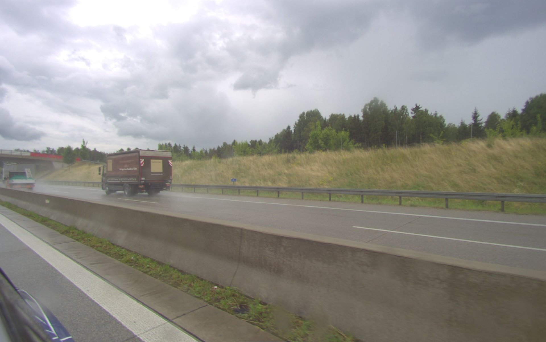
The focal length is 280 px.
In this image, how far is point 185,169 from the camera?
20979 mm

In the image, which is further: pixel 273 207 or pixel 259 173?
pixel 259 173

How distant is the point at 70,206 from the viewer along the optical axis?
841cm

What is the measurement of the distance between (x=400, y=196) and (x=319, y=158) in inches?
379

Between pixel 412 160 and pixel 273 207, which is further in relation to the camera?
pixel 412 160

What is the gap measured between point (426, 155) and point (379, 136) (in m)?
55.6

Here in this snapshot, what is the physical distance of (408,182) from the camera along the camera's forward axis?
60.5 ft

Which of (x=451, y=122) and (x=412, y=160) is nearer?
(x=412, y=160)

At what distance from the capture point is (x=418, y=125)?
66498mm

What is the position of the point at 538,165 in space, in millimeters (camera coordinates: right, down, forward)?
(14651, -255, 15429)

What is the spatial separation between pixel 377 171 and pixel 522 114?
71.0 m

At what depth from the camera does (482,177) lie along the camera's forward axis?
16.0 meters

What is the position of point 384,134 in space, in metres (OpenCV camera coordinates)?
(30.76, -9.10, 75.40)

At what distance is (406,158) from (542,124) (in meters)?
8.68

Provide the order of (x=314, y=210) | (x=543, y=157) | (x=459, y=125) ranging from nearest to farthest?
(x=314, y=210) < (x=543, y=157) < (x=459, y=125)

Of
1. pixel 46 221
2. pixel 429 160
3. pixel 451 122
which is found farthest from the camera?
pixel 451 122

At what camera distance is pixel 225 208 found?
43.5 feet

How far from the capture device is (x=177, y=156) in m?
20.3

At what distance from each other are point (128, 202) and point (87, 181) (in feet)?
151

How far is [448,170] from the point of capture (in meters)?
17.9

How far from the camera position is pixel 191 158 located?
20768 millimetres

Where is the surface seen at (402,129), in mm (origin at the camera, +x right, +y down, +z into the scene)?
(32591, -9498, 69279)

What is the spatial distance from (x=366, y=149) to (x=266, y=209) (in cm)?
1459
